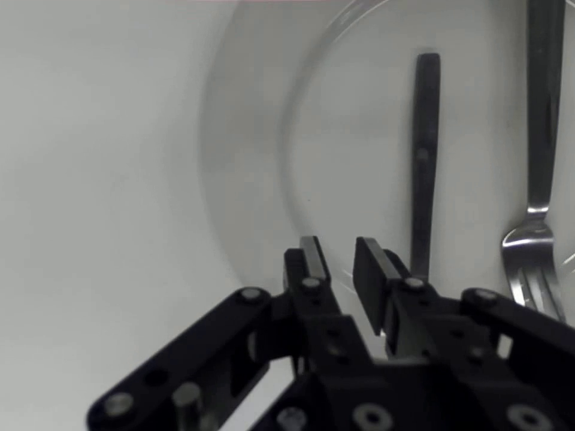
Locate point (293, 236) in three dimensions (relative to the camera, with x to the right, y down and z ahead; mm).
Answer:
(3, 12, 224)

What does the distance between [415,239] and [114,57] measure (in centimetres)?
18.8

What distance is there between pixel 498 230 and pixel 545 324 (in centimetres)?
12.4

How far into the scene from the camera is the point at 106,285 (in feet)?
0.804

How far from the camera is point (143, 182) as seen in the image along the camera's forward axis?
0.229 metres

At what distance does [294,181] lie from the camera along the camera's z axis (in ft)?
0.724

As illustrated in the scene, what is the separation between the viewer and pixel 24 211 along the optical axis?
0.234 m

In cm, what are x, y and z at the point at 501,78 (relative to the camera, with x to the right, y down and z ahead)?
(10.3, -6.6, 20.7)

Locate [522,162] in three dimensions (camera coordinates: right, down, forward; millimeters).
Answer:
(118, -27, 217)

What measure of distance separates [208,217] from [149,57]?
0.301 feet

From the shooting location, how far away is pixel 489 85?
208mm

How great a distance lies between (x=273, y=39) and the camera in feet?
0.638

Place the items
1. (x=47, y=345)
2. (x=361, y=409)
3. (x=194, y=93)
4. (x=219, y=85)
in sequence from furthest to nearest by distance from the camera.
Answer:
(x=47, y=345)
(x=194, y=93)
(x=219, y=85)
(x=361, y=409)

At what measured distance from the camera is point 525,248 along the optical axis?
0.226 m

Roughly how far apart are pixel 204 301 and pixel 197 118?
109mm

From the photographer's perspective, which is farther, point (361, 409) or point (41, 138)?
point (41, 138)

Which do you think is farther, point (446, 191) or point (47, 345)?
point (47, 345)

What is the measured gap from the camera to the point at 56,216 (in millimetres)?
235

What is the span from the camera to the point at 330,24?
19.8 cm

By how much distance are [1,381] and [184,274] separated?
0.511 ft

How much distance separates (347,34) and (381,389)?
0.570 ft

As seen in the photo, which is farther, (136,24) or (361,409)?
(136,24)

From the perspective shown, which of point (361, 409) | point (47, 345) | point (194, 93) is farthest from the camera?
point (47, 345)
